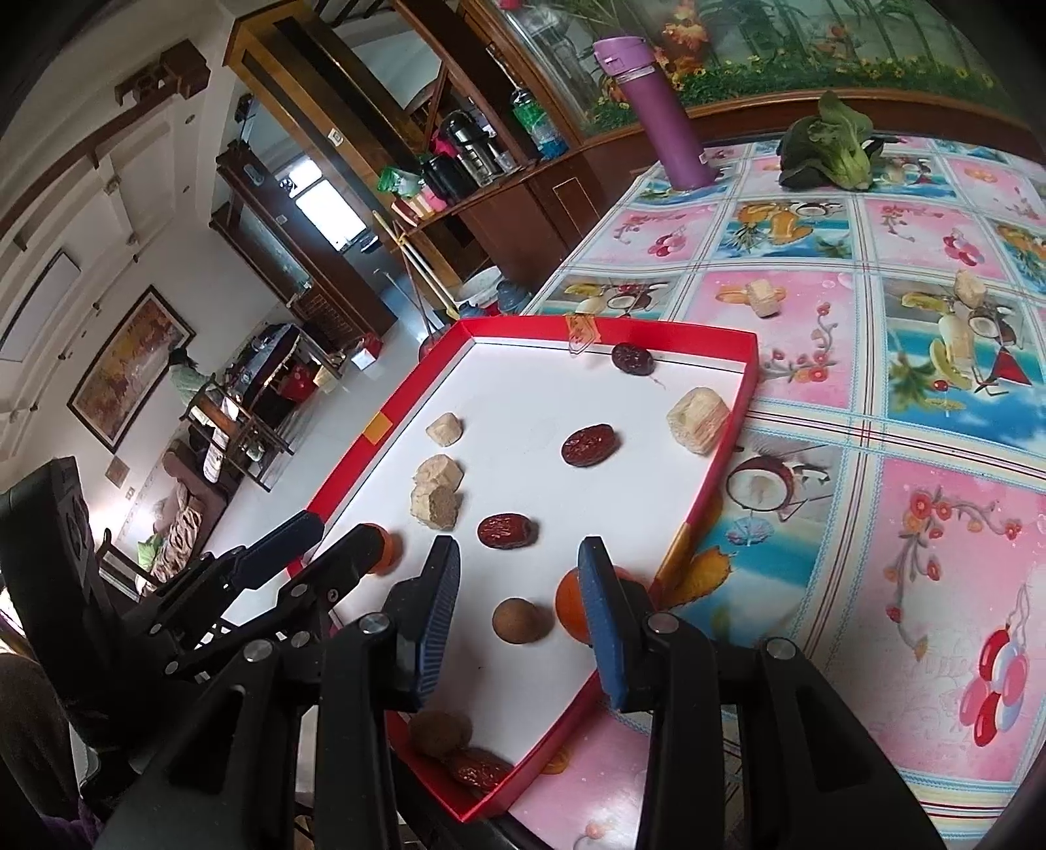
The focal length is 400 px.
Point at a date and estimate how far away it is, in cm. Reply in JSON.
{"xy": [503, 529], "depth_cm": 19.6}
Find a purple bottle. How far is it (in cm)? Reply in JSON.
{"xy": [662, 116], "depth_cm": 33.4}
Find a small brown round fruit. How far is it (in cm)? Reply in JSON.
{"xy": [517, 621], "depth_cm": 16.0}
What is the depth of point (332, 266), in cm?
308.6
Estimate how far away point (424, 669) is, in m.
0.068
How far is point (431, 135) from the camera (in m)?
1.559
